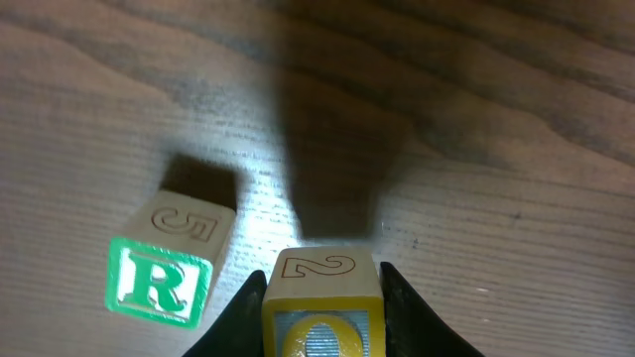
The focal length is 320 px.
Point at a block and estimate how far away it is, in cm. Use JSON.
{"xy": [322, 301], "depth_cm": 7.5}
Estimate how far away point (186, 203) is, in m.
0.11
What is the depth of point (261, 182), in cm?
11.5
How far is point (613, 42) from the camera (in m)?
0.10
